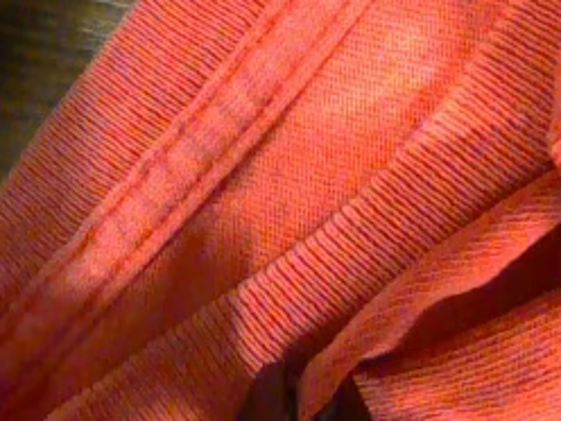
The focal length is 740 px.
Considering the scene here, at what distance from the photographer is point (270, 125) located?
0.308 ft

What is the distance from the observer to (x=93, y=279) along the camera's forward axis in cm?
10.0

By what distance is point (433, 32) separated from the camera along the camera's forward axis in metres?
0.088

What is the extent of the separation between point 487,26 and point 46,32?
2.29 inches

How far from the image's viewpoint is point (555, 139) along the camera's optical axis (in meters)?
0.077

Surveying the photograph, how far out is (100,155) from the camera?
9.8 centimetres

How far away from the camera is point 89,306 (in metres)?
0.101

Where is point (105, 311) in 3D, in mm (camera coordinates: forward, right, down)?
(100, -23, 13)

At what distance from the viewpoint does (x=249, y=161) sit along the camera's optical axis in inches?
3.74

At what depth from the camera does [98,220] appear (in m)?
0.099

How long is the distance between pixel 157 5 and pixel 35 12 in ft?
0.058

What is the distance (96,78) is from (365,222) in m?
0.040

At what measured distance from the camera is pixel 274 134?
0.308ft

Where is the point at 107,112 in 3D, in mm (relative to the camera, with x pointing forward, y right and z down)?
(97, -23, -13)

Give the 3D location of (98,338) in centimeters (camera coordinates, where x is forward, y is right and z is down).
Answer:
(10.1, -2.4, 1.7)

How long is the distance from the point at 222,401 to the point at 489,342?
0.034 meters

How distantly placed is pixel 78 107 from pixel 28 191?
0.013m

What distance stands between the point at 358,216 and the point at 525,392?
28mm
